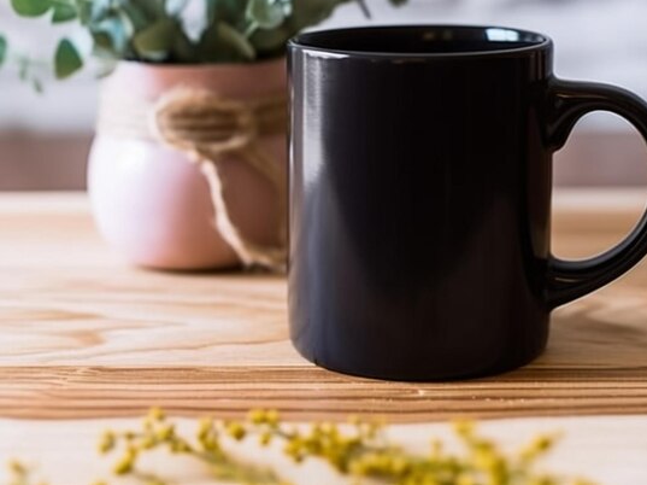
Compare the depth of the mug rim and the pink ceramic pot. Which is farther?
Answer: The pink ceramic pot.
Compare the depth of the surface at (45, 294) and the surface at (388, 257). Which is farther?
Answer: The surface at (45, 294).
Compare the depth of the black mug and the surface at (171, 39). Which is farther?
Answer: The surface at (171, 39).
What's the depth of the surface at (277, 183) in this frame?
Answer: Around 71.4 cm.
